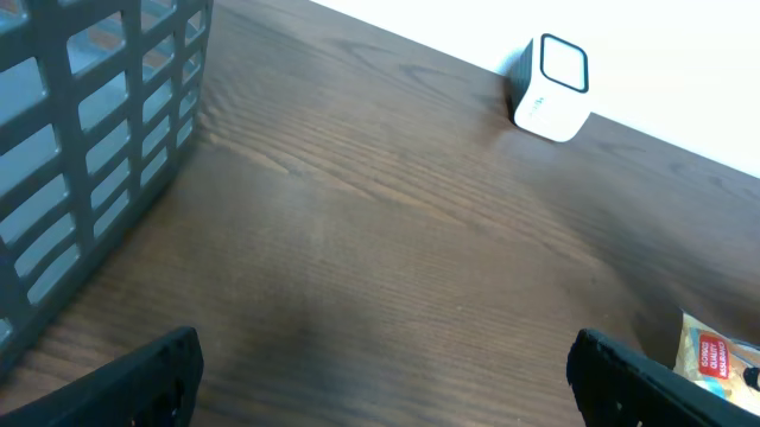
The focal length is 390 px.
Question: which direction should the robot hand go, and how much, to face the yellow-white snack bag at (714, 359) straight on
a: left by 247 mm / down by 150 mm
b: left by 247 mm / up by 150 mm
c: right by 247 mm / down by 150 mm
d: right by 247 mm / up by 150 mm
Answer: c: right by 247 mm / down by 150 mm

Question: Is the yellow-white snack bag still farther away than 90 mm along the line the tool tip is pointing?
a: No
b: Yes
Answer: b: Yes

